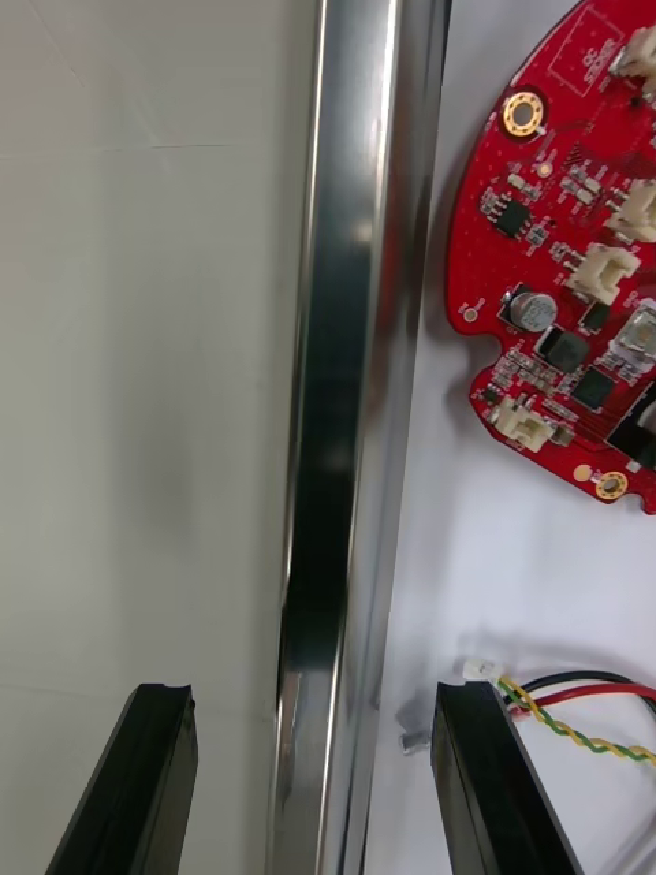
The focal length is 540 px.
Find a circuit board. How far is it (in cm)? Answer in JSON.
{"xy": [554, 226], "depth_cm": 8.8}
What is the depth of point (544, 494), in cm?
11.3
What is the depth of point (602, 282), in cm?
8.5
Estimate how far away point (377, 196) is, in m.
0.074
